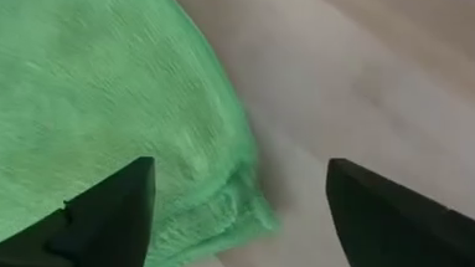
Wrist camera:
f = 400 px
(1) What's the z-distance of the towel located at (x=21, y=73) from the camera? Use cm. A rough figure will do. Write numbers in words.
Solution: Fifteen centimetres.
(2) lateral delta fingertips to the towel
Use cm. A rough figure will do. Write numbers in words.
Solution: Left eight centimetres.
